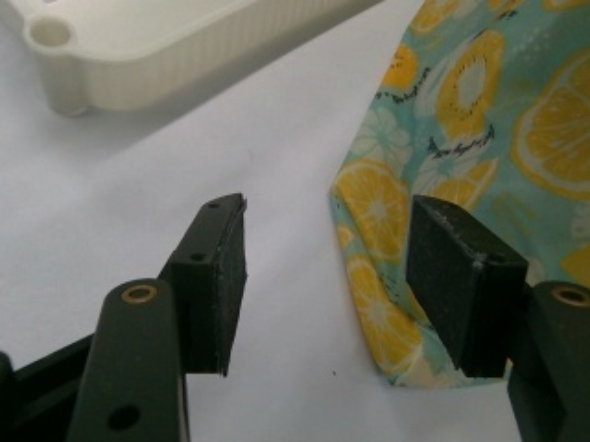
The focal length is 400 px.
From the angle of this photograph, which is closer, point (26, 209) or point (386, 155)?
point (26, 209)

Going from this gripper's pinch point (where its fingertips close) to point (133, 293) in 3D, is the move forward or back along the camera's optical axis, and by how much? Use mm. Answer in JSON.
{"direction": "back", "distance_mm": 40}

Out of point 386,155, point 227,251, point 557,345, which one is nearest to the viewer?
point 557,345

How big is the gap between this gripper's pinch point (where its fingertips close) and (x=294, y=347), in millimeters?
72

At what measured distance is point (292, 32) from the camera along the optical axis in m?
0.226

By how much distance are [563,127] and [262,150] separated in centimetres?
12.0

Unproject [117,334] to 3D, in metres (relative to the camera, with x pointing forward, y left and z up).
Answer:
(0.061, 0.028, -0.018)

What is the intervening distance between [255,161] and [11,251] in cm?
10.4

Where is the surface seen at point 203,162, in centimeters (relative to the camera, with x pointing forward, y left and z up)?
(18.0, 4.1, 2.6)

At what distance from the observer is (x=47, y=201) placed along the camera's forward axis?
5.98 inches

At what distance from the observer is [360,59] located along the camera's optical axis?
0.236m

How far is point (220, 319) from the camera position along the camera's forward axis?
7.9 cm

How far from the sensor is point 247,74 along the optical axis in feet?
0.676

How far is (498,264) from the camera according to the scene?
0.242 ft

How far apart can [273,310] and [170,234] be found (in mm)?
53

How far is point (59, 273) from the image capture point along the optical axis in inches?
5.68

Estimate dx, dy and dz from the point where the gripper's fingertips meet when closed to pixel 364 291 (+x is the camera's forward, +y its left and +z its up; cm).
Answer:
(5.8, -2.1, -2.8)

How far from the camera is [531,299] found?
0.072 meters

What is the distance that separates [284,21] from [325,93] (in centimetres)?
4.3

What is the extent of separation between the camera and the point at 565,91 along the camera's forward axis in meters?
0.122

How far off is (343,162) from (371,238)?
0.042 m

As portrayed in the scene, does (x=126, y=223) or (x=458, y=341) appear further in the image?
(x=126, y=223)

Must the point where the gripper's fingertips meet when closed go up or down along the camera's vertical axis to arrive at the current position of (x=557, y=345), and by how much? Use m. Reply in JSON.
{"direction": "down", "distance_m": 0.017}

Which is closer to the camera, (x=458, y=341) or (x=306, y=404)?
(x=458, y=341)

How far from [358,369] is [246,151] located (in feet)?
0.359

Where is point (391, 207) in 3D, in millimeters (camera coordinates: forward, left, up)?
(192, -46, 7)

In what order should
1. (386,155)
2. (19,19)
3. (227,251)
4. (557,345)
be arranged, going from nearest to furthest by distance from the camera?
1. (557,345)
2. (227,251)
3. (19,19)
4. (386,155)
